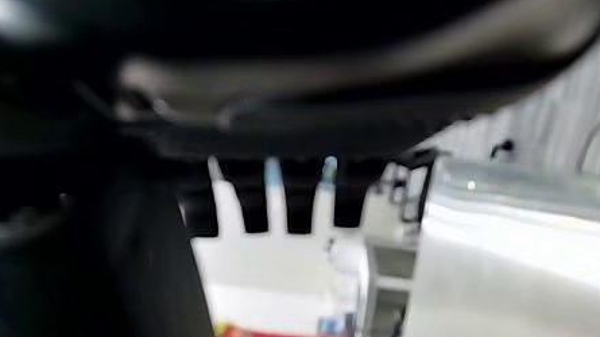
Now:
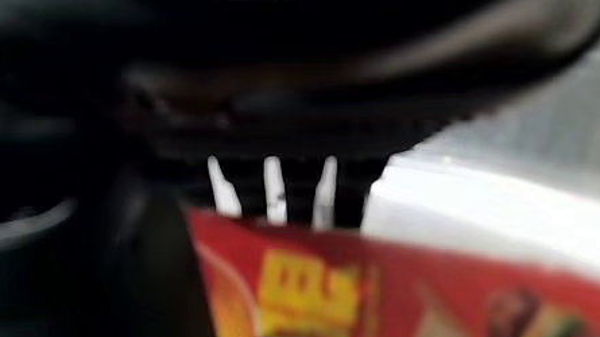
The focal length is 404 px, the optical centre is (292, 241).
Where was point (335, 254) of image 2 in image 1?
out of view
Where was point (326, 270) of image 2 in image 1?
out of view
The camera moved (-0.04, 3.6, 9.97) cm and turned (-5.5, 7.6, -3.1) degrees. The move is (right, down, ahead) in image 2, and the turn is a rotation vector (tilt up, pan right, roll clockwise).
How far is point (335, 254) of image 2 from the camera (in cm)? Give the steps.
Match in image 1: out of view, so can't triangulate
Depth by eye ≈ 10.6 cm
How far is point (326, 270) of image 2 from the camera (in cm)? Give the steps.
Match in image 1: out of view, so can't triangulate
Depth by eye ≈ 10.5 cm
